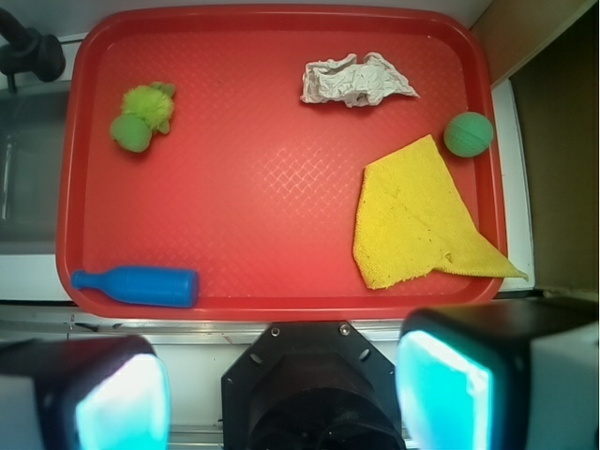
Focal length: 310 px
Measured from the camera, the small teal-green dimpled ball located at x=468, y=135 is 0.275 m away.
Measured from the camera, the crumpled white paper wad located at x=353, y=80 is 0.294 m away.
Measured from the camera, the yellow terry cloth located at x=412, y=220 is 0.291 m away.
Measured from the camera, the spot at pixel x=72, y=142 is 0.280 m away.
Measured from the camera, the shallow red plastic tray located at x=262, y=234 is 0.293 m away.
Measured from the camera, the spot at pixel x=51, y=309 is 0.284 m away.
